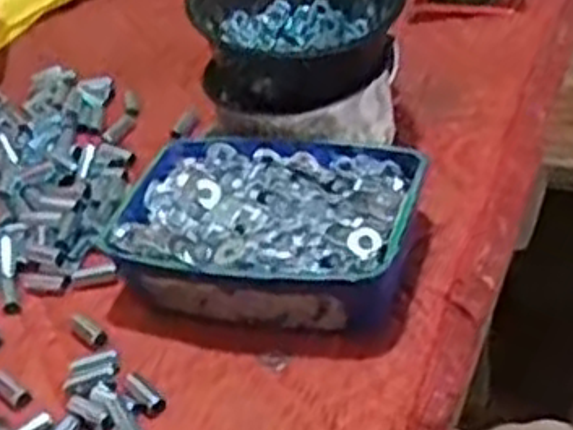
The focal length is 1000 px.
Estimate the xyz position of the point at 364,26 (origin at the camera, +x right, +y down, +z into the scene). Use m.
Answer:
(0.061, -0.147, 0.785)

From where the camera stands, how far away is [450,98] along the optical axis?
846 millimetres

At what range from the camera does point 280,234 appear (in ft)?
2.185

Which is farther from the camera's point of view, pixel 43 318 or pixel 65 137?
pixel 65 137

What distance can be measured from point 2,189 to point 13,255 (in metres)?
0.097

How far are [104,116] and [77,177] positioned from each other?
114mm

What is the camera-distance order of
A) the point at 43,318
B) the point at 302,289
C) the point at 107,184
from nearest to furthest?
the point at 302,289 < the point at 43,318 < the point at 107,184

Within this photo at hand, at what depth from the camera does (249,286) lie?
640mm

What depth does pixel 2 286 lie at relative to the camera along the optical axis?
74.0 cm

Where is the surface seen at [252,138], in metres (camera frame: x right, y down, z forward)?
(-0.026, -0.057, 0.748)

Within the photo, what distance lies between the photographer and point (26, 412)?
0.646 meters

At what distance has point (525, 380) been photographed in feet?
5.224

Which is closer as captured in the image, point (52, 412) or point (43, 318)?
point (52, 412)

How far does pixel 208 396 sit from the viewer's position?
0.639 m

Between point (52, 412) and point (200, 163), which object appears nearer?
point (52, 412)

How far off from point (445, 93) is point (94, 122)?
1.035 ft

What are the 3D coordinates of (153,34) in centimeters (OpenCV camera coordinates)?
(-13.9, -18.8, 104.1)

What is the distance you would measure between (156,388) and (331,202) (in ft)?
0.558

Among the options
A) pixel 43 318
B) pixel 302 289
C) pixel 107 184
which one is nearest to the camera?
pixel 302 289

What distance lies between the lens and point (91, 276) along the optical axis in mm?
733

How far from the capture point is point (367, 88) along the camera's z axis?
73.9 centimetres

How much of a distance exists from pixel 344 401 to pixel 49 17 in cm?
70.6

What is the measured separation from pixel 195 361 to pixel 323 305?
0.099 m
